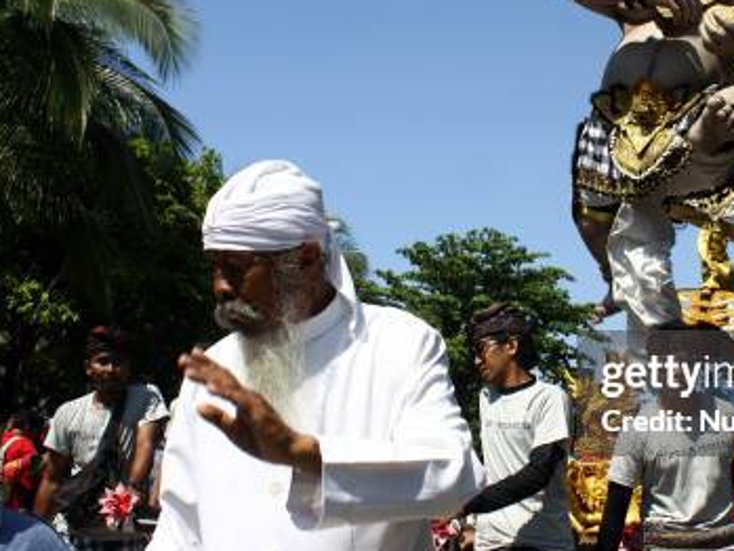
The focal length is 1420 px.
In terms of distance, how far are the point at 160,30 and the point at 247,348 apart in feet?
54.0

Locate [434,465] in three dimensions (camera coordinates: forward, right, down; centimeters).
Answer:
(280, 13, 38)

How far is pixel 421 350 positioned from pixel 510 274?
46653mm

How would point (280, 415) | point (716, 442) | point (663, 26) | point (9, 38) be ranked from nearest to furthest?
1. point (280, 415)
2. point (716, 442)
3. point (663, 26)
4. point (9, 38)

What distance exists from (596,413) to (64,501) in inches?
110

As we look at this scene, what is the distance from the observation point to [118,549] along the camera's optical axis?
7638mm

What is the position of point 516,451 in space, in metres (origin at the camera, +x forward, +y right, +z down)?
(6.08, 0.64, 0.75)

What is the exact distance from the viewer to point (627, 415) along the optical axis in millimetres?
6041

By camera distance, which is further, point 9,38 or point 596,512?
point 9,38

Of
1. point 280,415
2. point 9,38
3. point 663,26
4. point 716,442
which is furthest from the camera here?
point 9,38

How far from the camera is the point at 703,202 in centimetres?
712

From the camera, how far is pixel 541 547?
239 inches

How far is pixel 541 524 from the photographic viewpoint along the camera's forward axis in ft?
19.9

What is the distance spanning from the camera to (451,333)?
47834mm

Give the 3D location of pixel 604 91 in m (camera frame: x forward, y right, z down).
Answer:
(7.24, 1.22, -0.95)

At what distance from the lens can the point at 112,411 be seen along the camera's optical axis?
757 centimetres

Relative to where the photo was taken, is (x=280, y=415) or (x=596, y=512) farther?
(x=596, y=512)

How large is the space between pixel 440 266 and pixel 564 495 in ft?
141

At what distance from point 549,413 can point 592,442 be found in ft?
4.86

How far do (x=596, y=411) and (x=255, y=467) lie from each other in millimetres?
4232

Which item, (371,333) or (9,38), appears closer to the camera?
(371,333)

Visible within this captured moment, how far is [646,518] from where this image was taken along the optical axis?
555 cm

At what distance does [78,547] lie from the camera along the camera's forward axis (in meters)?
7.56
